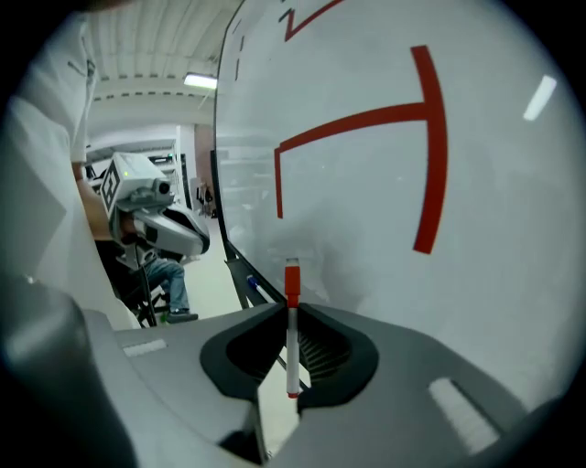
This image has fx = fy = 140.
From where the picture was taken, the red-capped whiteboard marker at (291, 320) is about 104 millimeters away.
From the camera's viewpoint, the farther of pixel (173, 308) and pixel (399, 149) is pixel (173, 308).
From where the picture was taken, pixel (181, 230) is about 137 millimeters away.
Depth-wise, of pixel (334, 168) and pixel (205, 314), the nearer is pixel (334, 168).
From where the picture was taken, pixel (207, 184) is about 4271 millimeters away.
